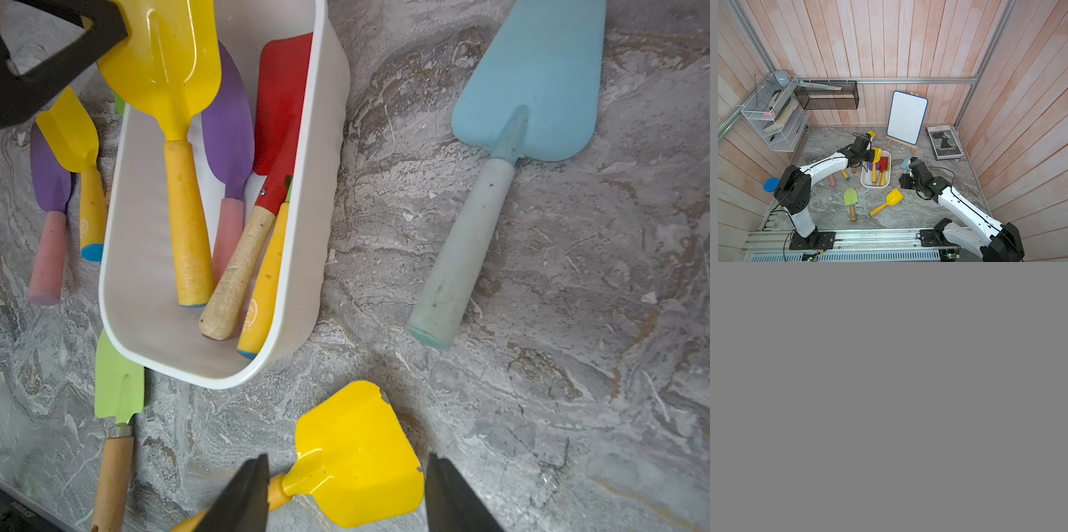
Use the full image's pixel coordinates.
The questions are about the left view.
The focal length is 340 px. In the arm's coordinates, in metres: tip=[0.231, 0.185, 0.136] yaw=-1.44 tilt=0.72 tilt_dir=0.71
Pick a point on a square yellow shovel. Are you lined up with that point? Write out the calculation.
Square yellow shovel: at (358, 488)
Where the gripper would land if lowered straight down: (443, 393)
Error right in the image ≈ -0.054 m
Error up in the image ≈ -0.058 m
Image right, in the arm's axes = (cos(yaw), sin(yaw)) = (cos(-1.44), sin(-1.44)) = (0.130, -0.991)
Image up, in the arm's axes = (-sin(yaw), cos(yaw)) = (0.991, 0.130)
Move = error right × image right + error up × image up = -0.054 × (0.130, -0.991) + (-0.058) × (0.991, 0.130) = (-0.064, 0.046) m
New position = tip + move = (0.231, 0.185) + (-0.064, 0.046) = (0.167, 0.231) m
Distance to move = √((-0.064)² + 0.046²) = 0.079 m
Lined up (within 0.02 m)? 0.079 ≥ 0.02, so no
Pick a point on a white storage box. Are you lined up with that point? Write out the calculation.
White storage box: at (126, 275)
Where the gripper would land if lowered straight down: (443, 393)
Error right in the image ≈ -0.223 m
Error up in the image ≈ 0.072 m
Image right, in the arm's axes = (cos(yaw), sin(yaw)) = (cos(-1.44), sin(-1.44)) = (0.130, -0.991)
Image up, in the arm's axes = (-sin(yaw), cos(yaw)) = (0.991, 0.130)
Move = error right × image right + error up × image up = -0.223 × (0.130, -0.991) + 0.072 × (0.991, 0.130) = (0.042, 0.230) m
New position = tip + move = (0.231, 0.185) + (0.042, 0.230) = (0.273, 0.415) m
Distance to move = √(0.042² + 0.230²) = 0.234 m
Lined up (within 0.02 m)? 0.234 ≥ 0.02, so no
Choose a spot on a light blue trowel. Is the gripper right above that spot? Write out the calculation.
Light blue trowel: at (533, 82)
Where the gripper would land if lowered straight down: (443, 393)
Error right in the image ≈ 0.056 m
Error up in the image ≈ 0.166 m
Image right, in the arm's axes = (cos(yaw), sin(yaw)) = (cos(-1.44), sin(-1.44)) = (0.130, -0.991)
Image up, in the arm's axes = (-sin(yaw), cos(yaw)) = (0.991, 0.130)
Move = error right × image right + error up × image up = 0.056 × (0.130, -0.991) + 0.166 × (0.991, 0.130) = (0.172, -0.034) m
New position = tip + move = (0.231, 0.185) + (0.172, -0.034) = (0.403, 0.151) m
Distance to move = √(0.172² + (-0.034)²) = 0.175 m
Lined up (within 0.02 m)? 0.175 ≥ 0.02, so no
